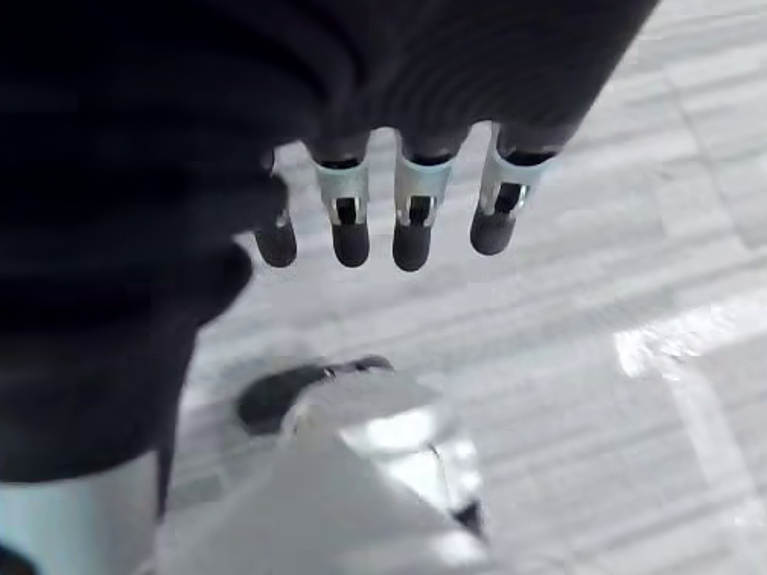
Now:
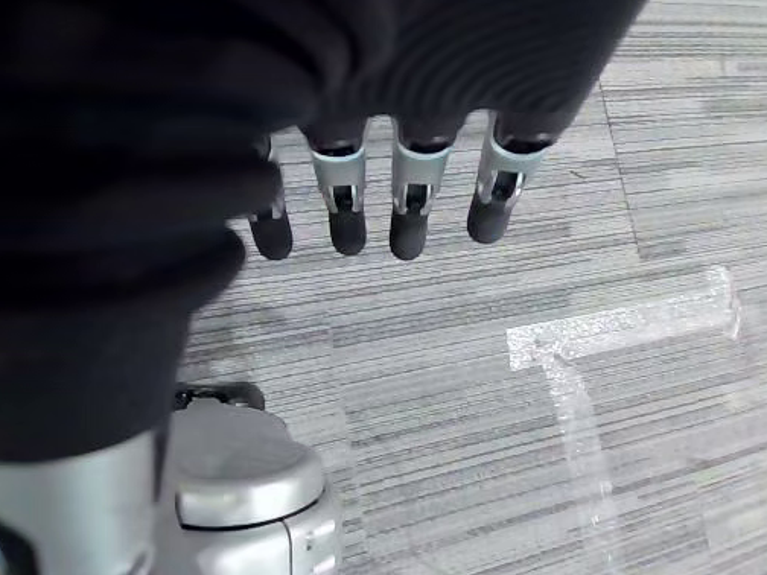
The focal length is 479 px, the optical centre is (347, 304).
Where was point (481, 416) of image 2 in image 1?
[602, 426]
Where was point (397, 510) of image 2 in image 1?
[531, 527]
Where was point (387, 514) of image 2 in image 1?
[521, 532]
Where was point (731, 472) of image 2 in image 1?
out of view
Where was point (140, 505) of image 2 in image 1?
moved
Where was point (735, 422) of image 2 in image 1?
out of view
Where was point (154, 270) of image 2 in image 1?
on the gripper
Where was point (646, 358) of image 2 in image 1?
out of view
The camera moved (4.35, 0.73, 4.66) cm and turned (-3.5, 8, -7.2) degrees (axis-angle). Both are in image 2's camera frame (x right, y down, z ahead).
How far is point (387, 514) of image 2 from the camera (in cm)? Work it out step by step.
Same point in image 1: (521, 532)
Lens distortion: small
Without the rotation = (521, 532) rotated by (3.5, -8, 7.2) degrees = (419, 504)
Shift in x = 419 − 387 = 32 px
Pixels from centre = 419 − 347 = 72 px
Depth = (focal length × move right − pixels from centre × move ahead) / shift = (479 × 4.35 − 72 × 4.66) / 32 = (2083.65 − 335.52) / 32 = 1748.13 / 32 = 54.6 cm
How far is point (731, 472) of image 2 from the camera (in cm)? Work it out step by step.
Same point in image 1: out of view, so can't triangulate
Estimated depth ≈ 67.2 cm
